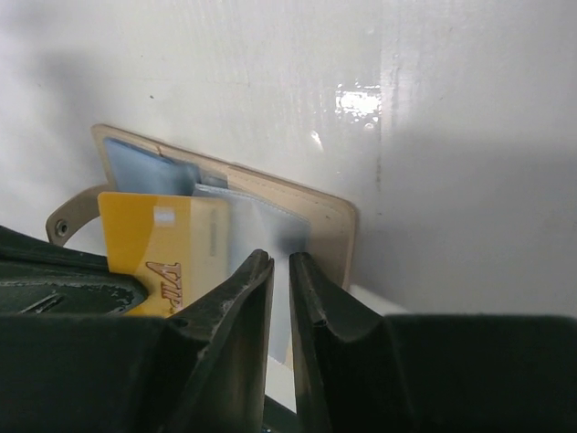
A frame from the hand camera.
**Give the 3D distance separating pixel (x=30, y=116) and pixel (x=196, y=229). In centimetres, please. Tell me briefly.**
~17.9 cm

**What's the distance to the light blue-grey card located at (x=262, y=229) from the camera position? In centimetres, please. Tell me briefly. If something is missing from the image, reply can't see it.**
Estimated at 15.9 cm.

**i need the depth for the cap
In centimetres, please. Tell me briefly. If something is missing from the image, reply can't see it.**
can't see it

**Find a yellow credit card. Give the pixel, then the depth in centimetres. If something is missing from the image, reply can't see it.**
(x=157, y=248), 16.5 cm

